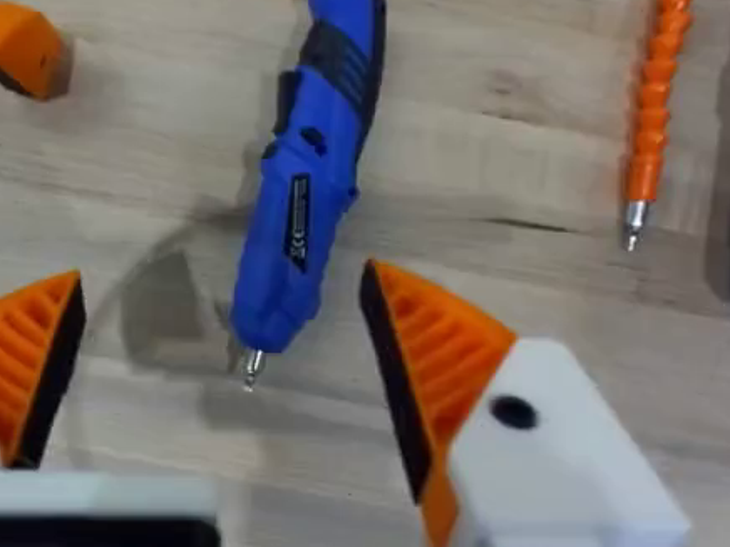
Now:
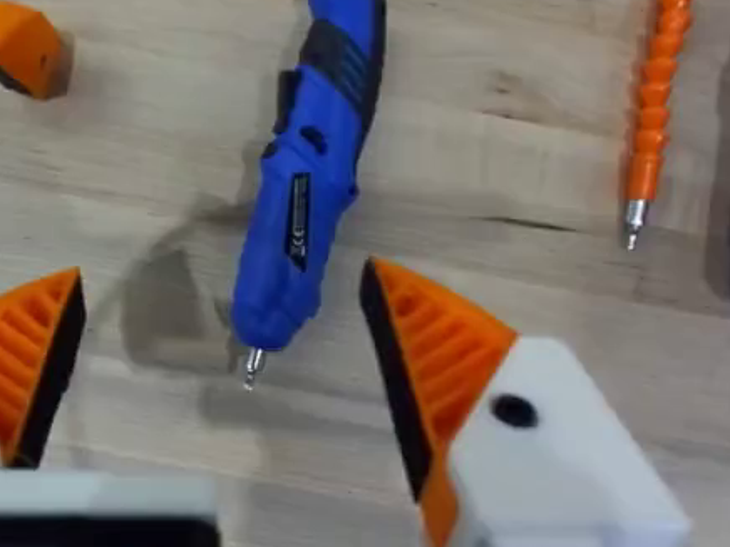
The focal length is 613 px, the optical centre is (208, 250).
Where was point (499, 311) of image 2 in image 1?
[499, 313]
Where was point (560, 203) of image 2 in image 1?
[560, 204]
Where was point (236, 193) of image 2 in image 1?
[236, 194]
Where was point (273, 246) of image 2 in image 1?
[273, 248]
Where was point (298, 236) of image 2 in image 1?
[298, 238]
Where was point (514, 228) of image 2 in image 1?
[514, 229]
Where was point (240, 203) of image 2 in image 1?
[239, 204]
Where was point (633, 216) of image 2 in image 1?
[633, 217]
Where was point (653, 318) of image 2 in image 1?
[653, 319]
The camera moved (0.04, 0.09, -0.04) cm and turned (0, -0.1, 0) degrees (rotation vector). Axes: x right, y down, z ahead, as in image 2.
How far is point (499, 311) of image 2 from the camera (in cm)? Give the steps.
Match in image 1: (499, 313)
Lens distortion: small
With the camera's turn undone = (499, 313) rotated by (0, 0.1, 0) degrees = (500, 313)
Parallax in y = 313 - 311 = 2 px, too small to triangulate
Depth: about 36.3 cm
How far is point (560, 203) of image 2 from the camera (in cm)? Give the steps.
Match in image 1: (560, 204)
Lens distortion: small
With the camera's turn undone = (560, 204) rotated by (0, 0.1, 0) degrees = (561, 204)
Parallax in x = 561 - 560 = 1 px, too small to triangulate
Depth: about 36.0 cm
